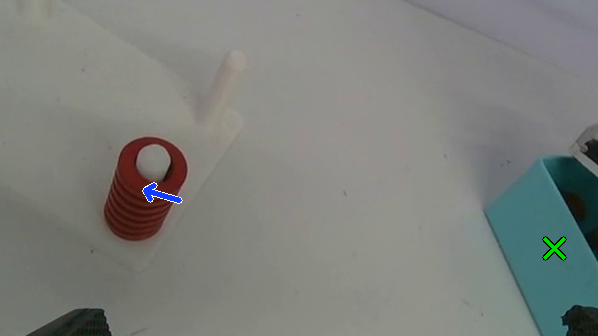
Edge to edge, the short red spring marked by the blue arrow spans 3 centimetres.
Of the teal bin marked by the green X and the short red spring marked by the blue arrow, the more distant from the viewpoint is the teal bin.
